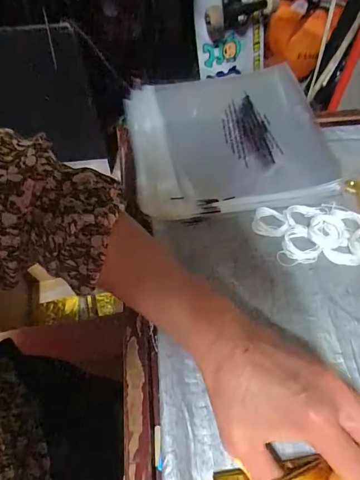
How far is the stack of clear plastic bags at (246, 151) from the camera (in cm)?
45.6
